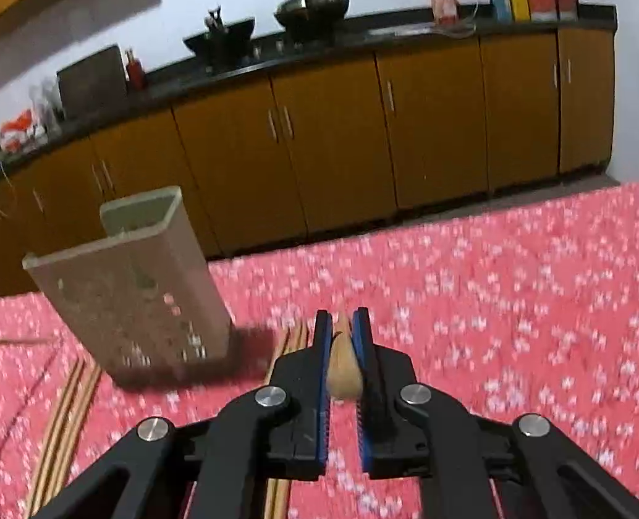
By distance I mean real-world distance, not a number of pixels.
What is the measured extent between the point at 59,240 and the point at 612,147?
2.679 meters

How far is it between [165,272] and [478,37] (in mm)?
1397

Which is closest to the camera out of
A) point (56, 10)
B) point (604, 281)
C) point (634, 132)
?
point (604, 281)

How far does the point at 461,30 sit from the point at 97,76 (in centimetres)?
172.0

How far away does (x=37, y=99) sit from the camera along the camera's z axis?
4.928ft

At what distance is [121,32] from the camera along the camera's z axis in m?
1.483

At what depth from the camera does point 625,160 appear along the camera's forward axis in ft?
4.395

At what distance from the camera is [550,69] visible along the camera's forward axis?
1199 mm

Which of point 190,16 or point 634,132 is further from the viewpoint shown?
point 190,16

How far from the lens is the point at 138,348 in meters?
0.271

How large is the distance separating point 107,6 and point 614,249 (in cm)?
217.1

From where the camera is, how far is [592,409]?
188 millimetres

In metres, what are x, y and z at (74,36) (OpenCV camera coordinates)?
(-1.330, -1.126, 1.449)

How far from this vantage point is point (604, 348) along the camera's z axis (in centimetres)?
22.1

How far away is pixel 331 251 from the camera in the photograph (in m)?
0.408

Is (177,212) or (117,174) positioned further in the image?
(117,174)

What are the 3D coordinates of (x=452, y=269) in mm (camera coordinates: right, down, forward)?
(124, 10, 345)

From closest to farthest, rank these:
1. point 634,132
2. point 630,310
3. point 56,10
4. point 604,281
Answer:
point 630,310
point 604,281
point 634,132
point 56,10

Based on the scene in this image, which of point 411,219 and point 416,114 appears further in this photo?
point 411,219

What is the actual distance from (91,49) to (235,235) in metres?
1.297

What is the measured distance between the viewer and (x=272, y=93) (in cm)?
123.1

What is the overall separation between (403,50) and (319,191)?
2.025 feet

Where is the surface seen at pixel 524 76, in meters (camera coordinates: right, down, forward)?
(0.805, -0.708, 1.219)
